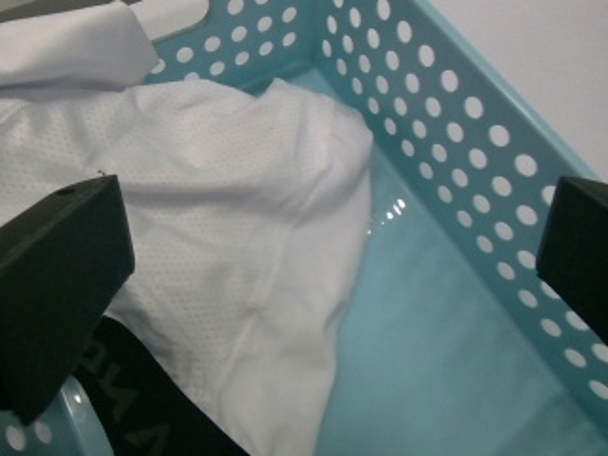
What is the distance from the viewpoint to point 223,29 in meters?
0.199

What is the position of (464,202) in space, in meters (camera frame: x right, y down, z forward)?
(0.074, -0.012, 0.188)

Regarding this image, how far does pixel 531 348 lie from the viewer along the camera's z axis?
192mm

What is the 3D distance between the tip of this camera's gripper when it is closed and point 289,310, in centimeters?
6.5

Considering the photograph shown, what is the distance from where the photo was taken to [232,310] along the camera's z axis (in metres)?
0.151

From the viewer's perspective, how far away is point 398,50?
0.590 ft

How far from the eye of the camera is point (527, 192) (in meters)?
0.156

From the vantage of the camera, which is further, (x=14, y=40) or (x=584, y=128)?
(x=584, y=128)

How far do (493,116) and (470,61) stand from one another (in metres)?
0.022

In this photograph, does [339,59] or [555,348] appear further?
[339,59]

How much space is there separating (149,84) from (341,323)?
0.136 m

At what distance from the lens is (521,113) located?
14.3 cm

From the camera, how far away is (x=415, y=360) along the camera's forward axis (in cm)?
18.7

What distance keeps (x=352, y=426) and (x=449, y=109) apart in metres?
0.140

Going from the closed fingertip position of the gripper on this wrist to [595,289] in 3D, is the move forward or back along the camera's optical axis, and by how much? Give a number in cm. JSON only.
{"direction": "back", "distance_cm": 3.3}

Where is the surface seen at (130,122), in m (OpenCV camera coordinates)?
(-0.069, -0.042, 0.164)

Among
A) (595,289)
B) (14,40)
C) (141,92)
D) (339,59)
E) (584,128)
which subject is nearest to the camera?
(595,289)

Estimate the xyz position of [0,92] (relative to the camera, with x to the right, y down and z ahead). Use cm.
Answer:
(-9.8, -4.4, 13.3)

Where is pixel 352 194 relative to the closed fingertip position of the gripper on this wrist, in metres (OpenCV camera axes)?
(0.018, -0.011, 0.092)

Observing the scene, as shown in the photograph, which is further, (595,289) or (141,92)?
(141,92)

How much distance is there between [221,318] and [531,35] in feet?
0.915

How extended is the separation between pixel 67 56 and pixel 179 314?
9.8 cm

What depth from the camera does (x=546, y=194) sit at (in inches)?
5.87

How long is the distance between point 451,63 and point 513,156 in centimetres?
4.3

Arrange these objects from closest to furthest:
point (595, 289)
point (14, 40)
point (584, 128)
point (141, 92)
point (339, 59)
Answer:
1. point (595, 289)
2. point (14, 40)
3. point (141, 92)
4. point (339, 59)
5. point (584, 128)

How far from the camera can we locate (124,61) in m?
0.166

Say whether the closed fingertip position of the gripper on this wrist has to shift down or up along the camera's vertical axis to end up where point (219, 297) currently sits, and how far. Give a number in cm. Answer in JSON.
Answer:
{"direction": "down", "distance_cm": 3.0}
